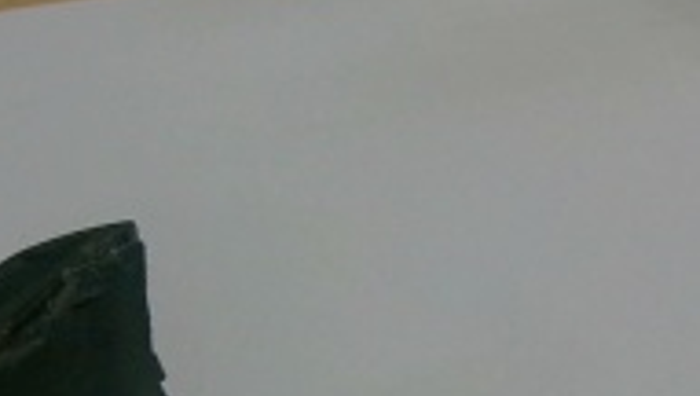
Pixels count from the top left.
So how far away from us is the spot at (130,86) in this picture? (in meters)
0.337
Please verify whether the lens is less than 0.2 m from the spot at (441,93).
no
Need the closer of the spot at (16,361) and the spot at (426,34) to the camera.
spot at (16,361)
How far is the spot at (566,379) from where the picture was taken? (in meters)
0.190
Which one is deeper in the image, the spot at (119,104) or the spot at (108,23)?
spot at (108,23)
